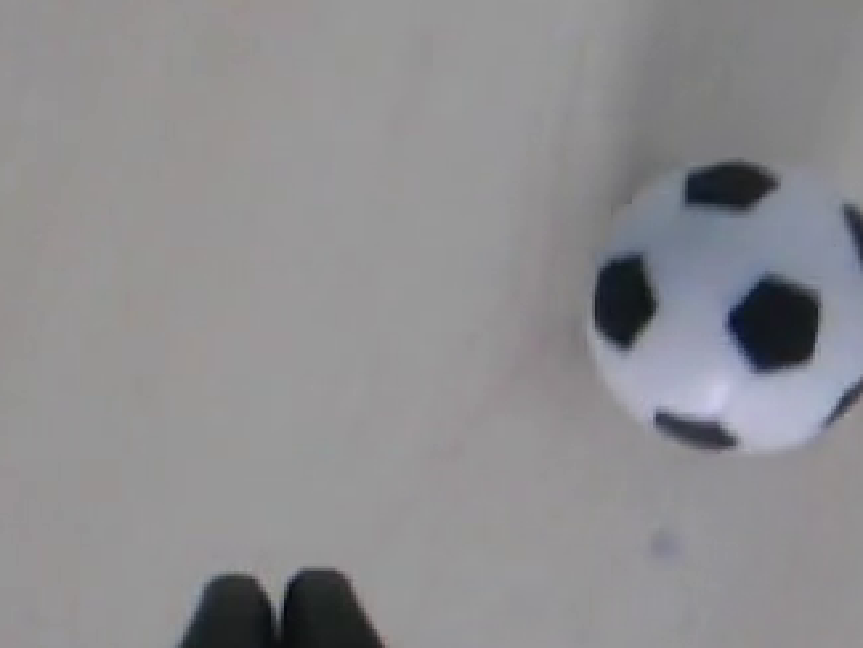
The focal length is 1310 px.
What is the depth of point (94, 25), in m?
0.171
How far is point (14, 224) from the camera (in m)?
0.173
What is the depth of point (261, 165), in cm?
17.5
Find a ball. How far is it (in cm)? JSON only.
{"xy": [742, 306], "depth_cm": 14.6}
